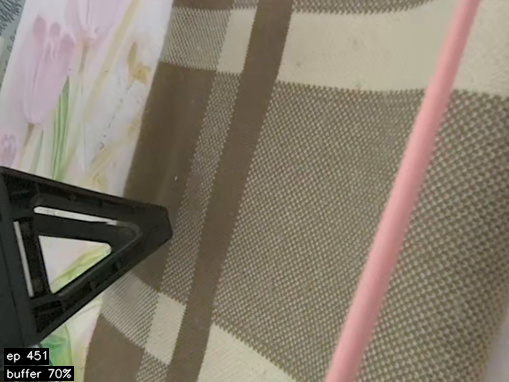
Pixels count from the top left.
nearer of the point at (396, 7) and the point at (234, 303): point at (396, 7)
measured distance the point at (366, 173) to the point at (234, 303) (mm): 87
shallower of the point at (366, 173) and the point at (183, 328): point at (366, 173)
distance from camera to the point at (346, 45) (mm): 221
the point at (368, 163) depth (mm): 201
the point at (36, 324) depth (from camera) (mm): 198
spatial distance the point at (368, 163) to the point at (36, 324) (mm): 141
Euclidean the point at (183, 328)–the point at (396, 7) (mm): 172
